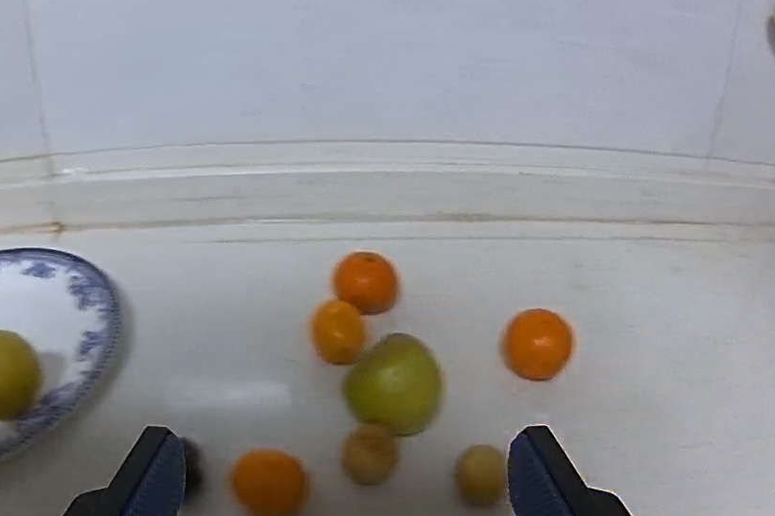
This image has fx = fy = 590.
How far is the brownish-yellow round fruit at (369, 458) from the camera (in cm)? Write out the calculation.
Actual size ~ 2.8 cm
Opposite edges: (369, 424), (369, 485)
Size in pixels = 485 - 424 = 61 px
Depth = focal length * actual size / size in pixels = 590 * 2.8 / 61 = 27.1 cm
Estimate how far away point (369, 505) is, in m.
0.25
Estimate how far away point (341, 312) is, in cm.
32.5
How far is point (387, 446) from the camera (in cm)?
25.4
